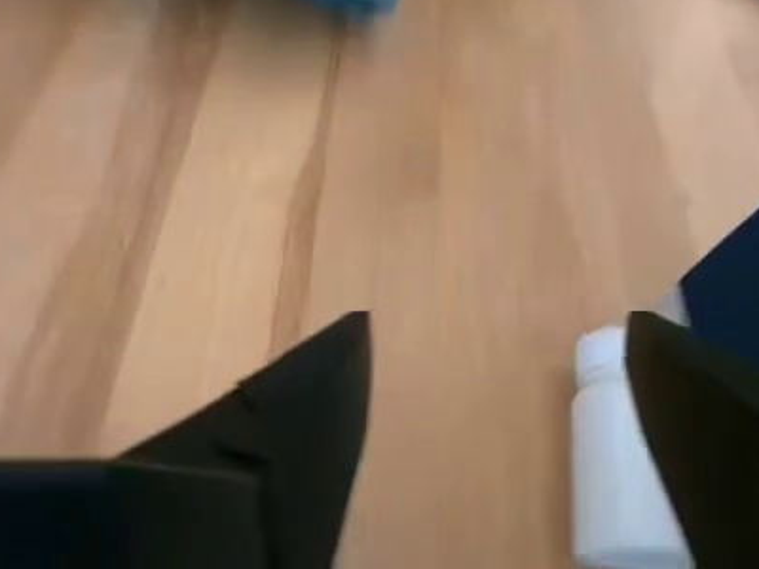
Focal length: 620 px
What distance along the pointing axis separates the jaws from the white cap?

9.8 centimeters

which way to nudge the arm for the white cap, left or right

right

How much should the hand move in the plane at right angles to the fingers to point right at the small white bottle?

4.4 centimeters right, then 8.6 centimeters down

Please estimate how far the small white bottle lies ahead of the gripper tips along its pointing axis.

3.9 centimeters

